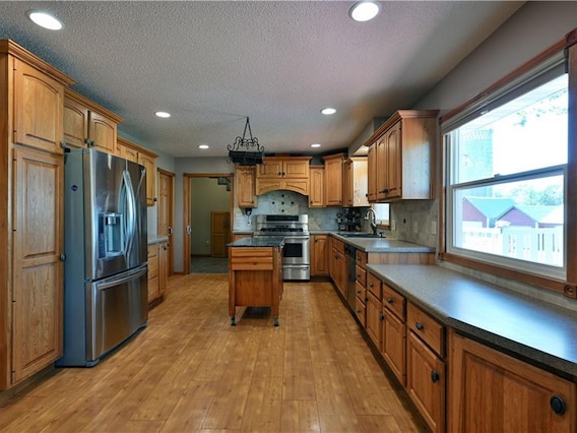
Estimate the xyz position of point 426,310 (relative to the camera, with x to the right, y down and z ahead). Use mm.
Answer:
(725, 495, 1493)

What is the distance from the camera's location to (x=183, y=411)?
70.4 inches

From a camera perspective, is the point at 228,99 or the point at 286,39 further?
the point at 228,99

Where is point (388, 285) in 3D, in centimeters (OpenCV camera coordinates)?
(73, 50, 206)

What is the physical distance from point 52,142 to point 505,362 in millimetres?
3022

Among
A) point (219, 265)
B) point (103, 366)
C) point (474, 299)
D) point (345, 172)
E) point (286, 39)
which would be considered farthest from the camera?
point (219, 265)

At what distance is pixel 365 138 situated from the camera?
13.3 feet

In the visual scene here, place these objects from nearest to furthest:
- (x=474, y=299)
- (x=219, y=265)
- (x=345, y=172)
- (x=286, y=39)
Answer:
(x=474, y=299), (x=286, y=39), (x=345, y=172), (x=219, y=265)

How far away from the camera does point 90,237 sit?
225 cm

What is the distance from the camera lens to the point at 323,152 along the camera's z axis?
577 centimetres

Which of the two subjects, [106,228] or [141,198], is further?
[141,198]

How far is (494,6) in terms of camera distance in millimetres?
1609

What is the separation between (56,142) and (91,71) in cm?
70

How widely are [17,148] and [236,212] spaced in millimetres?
4199

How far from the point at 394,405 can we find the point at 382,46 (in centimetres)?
246

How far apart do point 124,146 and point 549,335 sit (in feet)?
13.9

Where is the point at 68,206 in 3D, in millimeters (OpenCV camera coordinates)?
(-1802, -80, 2234)

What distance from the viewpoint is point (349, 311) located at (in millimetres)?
3686

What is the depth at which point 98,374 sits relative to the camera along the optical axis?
7.22 ft

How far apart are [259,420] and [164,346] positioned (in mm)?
1429

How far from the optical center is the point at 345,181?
17.4 feet

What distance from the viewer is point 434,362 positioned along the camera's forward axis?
1.45 metres

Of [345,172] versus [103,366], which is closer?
[103,366]
